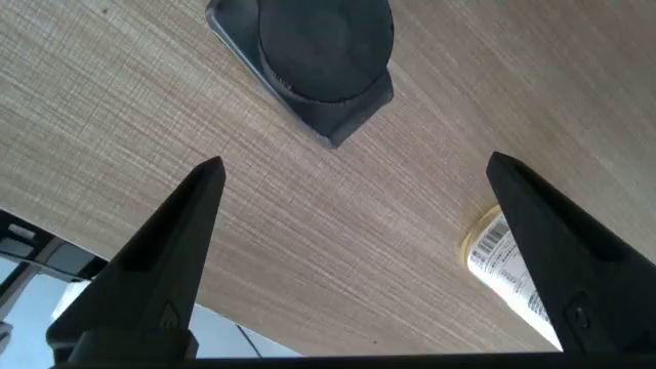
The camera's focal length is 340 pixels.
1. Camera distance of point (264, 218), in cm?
It's roughly 21.9 cm from the lens.
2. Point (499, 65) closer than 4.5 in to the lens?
No.
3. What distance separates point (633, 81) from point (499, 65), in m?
Estimated: 0.122 m.
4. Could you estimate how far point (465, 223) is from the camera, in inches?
Its depth is about 10.0 in.
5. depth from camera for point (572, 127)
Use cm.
It's 25.5 cm away.
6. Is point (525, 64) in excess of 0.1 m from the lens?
Yes.
